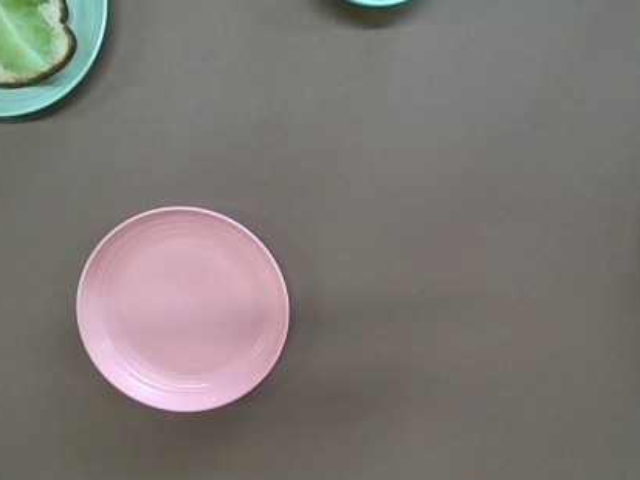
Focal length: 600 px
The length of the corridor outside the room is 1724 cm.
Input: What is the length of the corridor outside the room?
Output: 1724 cm
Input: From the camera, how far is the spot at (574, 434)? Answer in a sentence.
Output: The depth at the spot at (574, 434) is 24.5 inches.
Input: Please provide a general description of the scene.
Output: An empty pink plate rests on a plain grayish-brown surface. In the upper left corner, part of a turquoise plate is visible, holding what looks like a slice of bread with something light green on it. The edge of another turquoise object appears at the top of the view.
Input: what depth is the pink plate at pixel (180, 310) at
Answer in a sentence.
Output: As far as I can tell, the pink plate at pixel (180, 310) is 22.9 inches from the camera.
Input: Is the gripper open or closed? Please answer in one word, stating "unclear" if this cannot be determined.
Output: Unclear
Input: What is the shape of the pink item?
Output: Round
